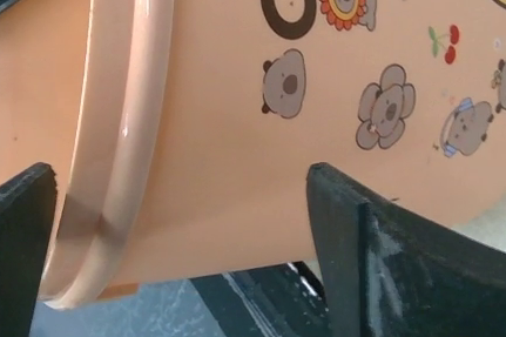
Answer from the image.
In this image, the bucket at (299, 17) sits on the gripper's right.
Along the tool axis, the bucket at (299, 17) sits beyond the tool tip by 0.04 m.
